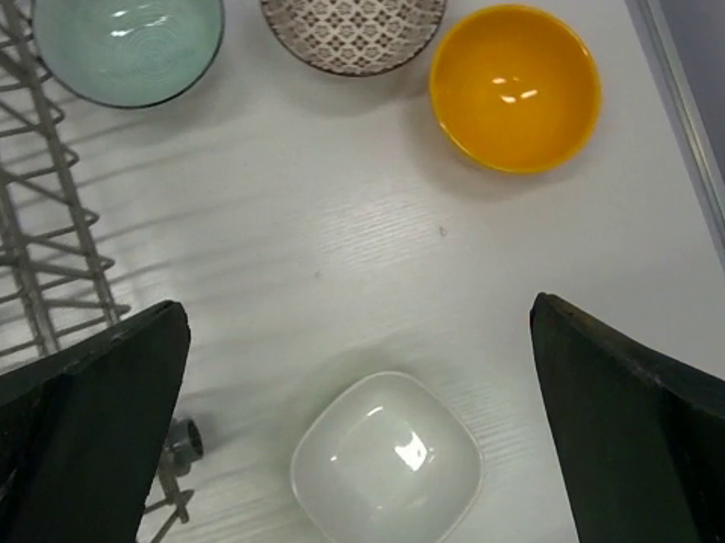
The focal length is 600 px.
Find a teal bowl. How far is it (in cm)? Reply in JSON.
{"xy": [127, 18], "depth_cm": 38.8}
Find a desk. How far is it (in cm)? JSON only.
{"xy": [301, 230], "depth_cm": 40.6}
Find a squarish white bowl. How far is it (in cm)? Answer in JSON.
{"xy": [385, 469], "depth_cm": 38.9}
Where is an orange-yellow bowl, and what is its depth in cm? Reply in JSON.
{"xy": [515, 86], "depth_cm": 41.5}
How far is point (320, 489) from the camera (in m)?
0.38
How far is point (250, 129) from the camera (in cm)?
41.1
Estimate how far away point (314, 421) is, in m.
0.39
